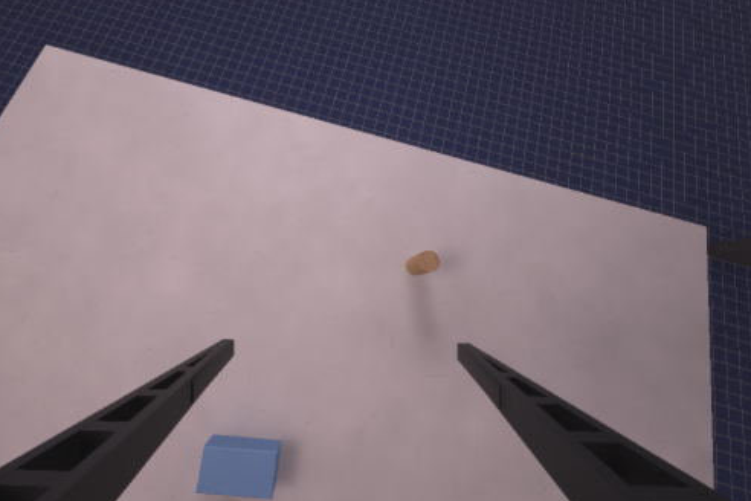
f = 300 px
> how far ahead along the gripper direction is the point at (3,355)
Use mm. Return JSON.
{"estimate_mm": 107}
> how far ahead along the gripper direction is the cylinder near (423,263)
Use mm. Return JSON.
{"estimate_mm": 109}
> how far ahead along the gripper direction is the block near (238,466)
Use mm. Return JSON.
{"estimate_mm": 84}
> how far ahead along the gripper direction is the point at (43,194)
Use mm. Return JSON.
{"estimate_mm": 140}
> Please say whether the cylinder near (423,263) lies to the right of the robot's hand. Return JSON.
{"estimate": true}
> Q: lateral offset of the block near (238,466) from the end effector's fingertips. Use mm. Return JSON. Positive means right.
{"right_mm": -78}
